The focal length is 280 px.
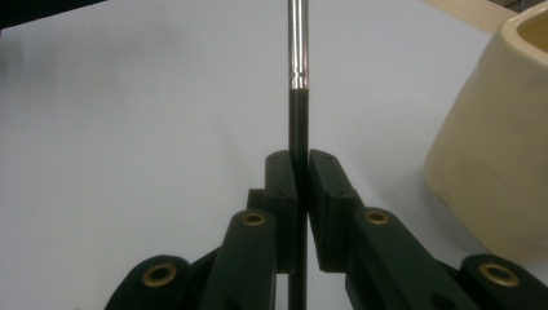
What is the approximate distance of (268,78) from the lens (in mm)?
282

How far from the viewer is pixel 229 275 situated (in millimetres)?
50

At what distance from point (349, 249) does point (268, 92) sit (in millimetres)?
216

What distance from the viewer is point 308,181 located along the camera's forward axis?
3.64 inches

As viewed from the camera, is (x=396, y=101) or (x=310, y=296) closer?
(x=310, y=296)

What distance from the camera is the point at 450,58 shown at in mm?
272

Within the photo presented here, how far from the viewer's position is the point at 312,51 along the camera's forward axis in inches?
11.84

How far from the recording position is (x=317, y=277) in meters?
0.171

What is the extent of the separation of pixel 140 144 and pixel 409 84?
0.249m

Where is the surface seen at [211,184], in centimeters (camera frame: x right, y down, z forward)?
(-4.8, 2.3, 21.7)

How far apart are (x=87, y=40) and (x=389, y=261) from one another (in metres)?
0.435

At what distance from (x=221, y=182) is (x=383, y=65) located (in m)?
0.194

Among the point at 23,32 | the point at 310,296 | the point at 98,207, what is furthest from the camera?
the point at 23,32

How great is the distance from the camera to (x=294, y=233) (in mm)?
74

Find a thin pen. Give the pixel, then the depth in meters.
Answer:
[297, 84], 0.089 meters

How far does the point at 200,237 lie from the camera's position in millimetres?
193

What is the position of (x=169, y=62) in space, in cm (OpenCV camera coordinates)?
(-11.6, -10.3, 31.3)

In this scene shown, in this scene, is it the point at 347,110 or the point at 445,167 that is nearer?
the point at 445,167
